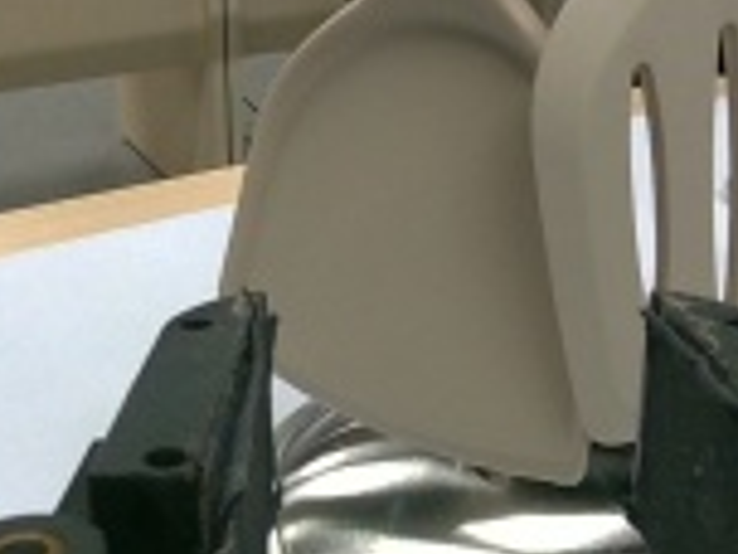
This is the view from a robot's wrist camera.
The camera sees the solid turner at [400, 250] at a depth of 20.9cm.
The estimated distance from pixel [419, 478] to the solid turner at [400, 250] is 13.9cm.
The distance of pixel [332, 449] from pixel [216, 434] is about 26.5cm.
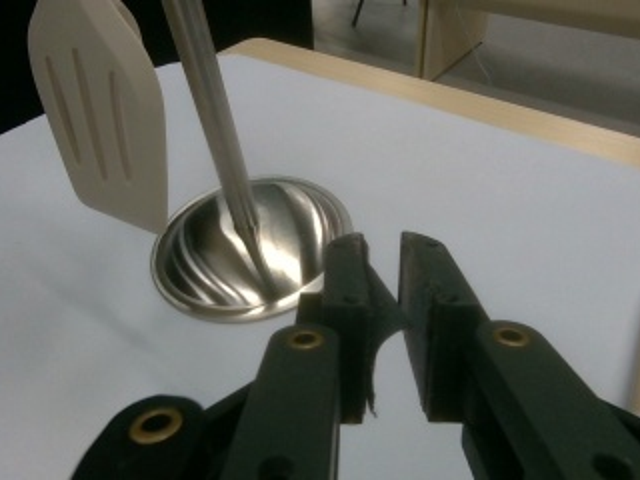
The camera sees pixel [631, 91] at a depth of 143.4cm.
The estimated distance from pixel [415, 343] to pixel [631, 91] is 179.2cm.
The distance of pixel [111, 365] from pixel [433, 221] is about 23.5cm.
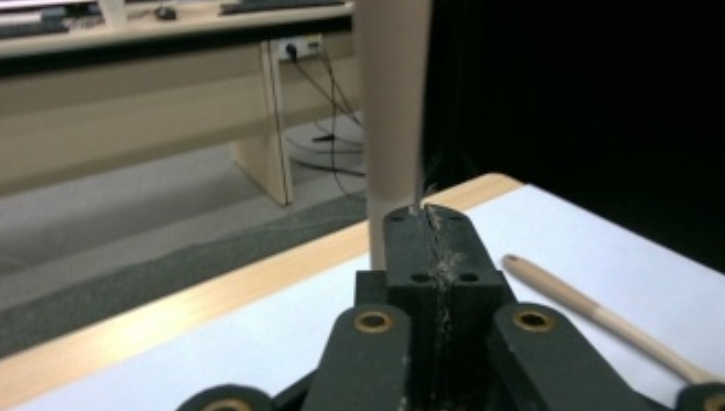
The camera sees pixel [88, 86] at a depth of 125.4cm.
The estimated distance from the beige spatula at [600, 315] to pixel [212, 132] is 127.8cm.
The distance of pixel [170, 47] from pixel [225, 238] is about 76.6cm.
